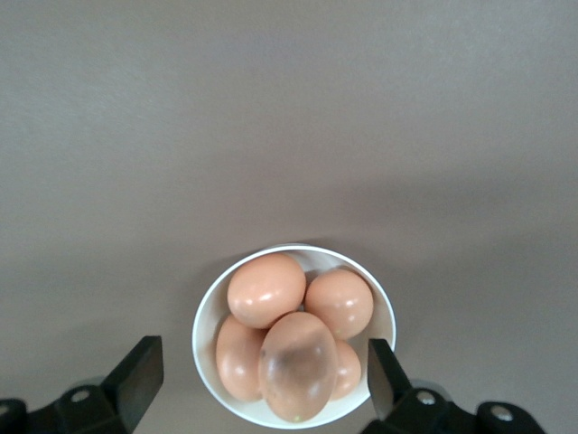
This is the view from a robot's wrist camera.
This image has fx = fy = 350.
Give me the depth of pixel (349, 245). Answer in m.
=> 0.238 m
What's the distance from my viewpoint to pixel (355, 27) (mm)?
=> 212 mm
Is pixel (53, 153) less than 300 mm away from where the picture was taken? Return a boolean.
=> true
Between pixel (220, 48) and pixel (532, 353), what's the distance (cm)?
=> 30.9 cm
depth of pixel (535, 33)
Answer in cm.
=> 21.7 cm
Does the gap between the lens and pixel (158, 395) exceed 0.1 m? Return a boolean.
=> true
